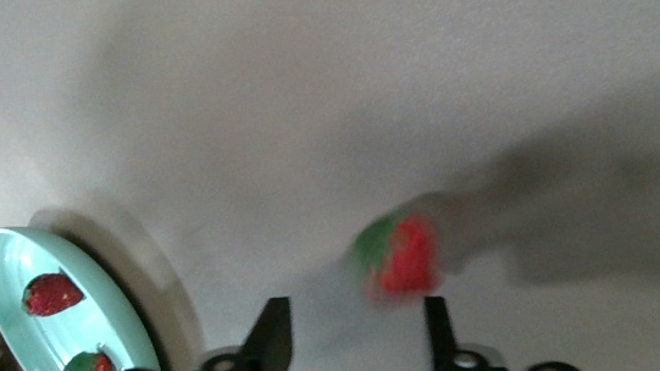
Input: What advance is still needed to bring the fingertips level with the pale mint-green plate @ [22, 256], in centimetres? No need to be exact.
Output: Looks like 18 cm.
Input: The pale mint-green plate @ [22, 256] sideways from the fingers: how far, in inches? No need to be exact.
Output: Looks like 10 in left.
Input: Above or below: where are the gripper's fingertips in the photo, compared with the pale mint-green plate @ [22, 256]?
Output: The gripper's fingertips appear below the pale mint-green plate @ [22, 256] in the photo.
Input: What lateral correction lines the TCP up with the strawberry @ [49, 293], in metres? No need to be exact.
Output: Around 0.23 m left.
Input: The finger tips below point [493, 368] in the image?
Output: No.
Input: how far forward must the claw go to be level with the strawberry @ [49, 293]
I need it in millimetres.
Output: Around 162 mm to go.
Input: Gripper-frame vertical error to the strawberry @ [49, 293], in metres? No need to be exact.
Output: The gripper should go 0.06 m down.
